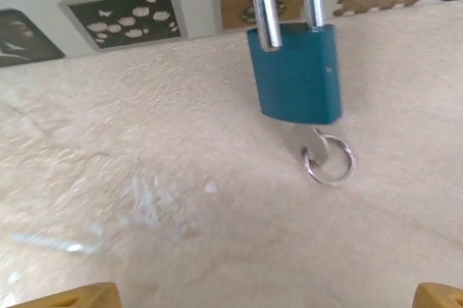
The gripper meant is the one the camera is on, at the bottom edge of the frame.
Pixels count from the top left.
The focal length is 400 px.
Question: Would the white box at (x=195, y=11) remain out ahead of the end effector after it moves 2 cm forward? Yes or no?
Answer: yes

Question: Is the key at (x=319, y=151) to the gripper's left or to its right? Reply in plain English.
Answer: Horizontally, the key at (x=319, y=151) is offset from the gripper to the right.

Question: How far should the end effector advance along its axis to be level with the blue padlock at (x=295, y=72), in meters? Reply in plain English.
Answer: The approach-axis offset between the TCP and the blue padlock at (x=295, y=72) is 0.032 m.

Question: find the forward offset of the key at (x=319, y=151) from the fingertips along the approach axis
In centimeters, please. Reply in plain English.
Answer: The along-axis distance from the fingertips to the key at (x=319, y=151) works out to 4.3 cm.

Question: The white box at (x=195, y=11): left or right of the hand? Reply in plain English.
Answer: With respect to the fingers, the white box at (x=195, y=11) is located on the left.

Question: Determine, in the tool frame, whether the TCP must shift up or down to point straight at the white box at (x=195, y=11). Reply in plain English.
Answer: In the tool frame, the vertical direction toward the white box at (x=195, y=11) is up.

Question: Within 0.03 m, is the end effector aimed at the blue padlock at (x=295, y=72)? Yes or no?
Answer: no

